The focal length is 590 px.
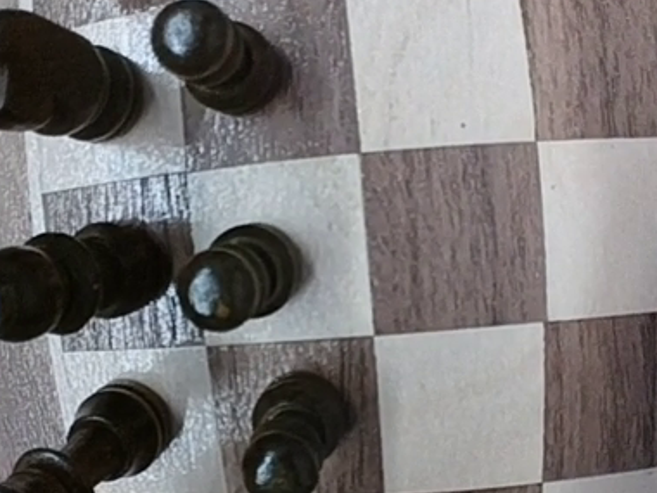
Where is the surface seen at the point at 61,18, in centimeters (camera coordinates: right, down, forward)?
(-5.0, -4.4, 10.0)

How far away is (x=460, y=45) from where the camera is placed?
3.70 inches

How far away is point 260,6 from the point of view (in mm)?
97

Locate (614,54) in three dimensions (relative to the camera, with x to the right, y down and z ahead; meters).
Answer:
(0.049, -0.034, 0.091)

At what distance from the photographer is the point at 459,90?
9.5 centimetres

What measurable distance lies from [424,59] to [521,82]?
0.017 metres

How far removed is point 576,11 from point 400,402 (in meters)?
0.075

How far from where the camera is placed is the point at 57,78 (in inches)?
2.89

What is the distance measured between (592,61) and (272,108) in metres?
0.055

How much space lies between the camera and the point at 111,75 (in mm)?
89

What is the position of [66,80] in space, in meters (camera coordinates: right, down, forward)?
(-0.036, -0.024, 0.075)

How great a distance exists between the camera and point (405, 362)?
0.325ft

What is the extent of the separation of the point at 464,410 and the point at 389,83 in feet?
0.187

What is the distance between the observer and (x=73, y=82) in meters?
0.077

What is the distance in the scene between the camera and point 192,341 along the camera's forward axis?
0.103m

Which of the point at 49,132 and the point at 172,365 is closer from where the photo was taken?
the point at 49,132

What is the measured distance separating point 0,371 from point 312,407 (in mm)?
66

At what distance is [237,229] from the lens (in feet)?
0.307
